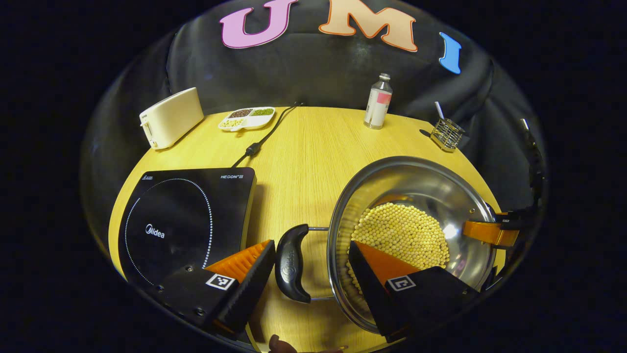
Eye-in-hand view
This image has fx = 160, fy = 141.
**Question:** Report the depth value at the wooden table at <299, 162>.
[a] 515mm
[b] 278mm
**Answer:** [b]

**Question:** Camera-to-bottle at <378, 100> range?
[a] 152mm
[b] 324mm
**Answer:** [b]

**Question:** The steel pot at <416, 196> or the black induction cooktop at <186, 215>: which one is nearer the camera?
[a] the steel pot
[b] the black induction cooktop
**Answer:** [b]

**Question:** Is the spot at <190, 249> farther from the camera than the spot at <373, 184>, or is it the other way around?
[a] the spot at <190, 249>
[b] the spot at <373, 184>
**Answer:** [b]

**Question:** what depth is the spot at <381, 185> at
[a] 185mm
[b] 112mm
[c] 511mm
[d] 308mm
**Answer:** [a]

**Question:** In terms of distance from the camera, by what margin does the spot at <410, 121> exceed the spot at <377, 182>?
[a] 136mm
[b] 200mm
[c] 92mm
[d] 295mm
**Answer:** [d]

**Question:** I'd like the distance from the camera to the spot at <195, 150>.
[a] 168mm
[b] 93mm
[c] 556mm
[d] 306mm
**Answer:** [d]

**Question:** Guess how far the spot at <445, 149> is from the lens.
[a] 77mm
[b] 345mm
[c] 163mm
[d] 36mm
**Answer:** [b]

